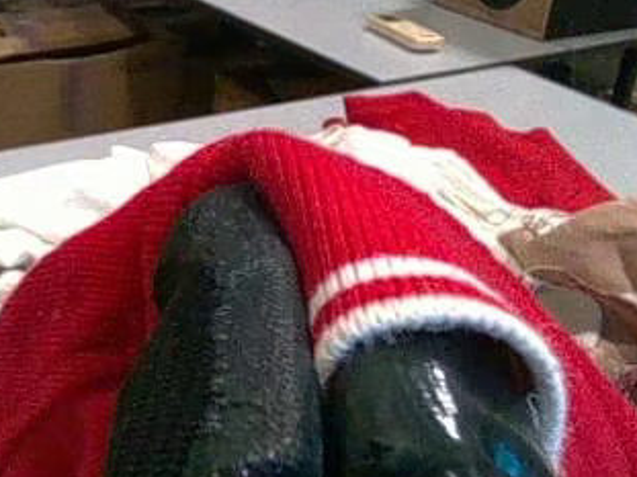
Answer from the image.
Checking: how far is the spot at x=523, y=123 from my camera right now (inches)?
The camera is 35.4 in from the spot at x=523, y=123.

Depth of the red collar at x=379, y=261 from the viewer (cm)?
Somewhere near 7.0 cm.

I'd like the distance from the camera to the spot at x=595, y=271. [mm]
That's 447 mm.

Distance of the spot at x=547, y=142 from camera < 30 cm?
nope

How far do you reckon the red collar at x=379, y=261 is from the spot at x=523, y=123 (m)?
Estimated: 0.863 m.

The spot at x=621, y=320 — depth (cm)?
Approximately 43.8 cm.

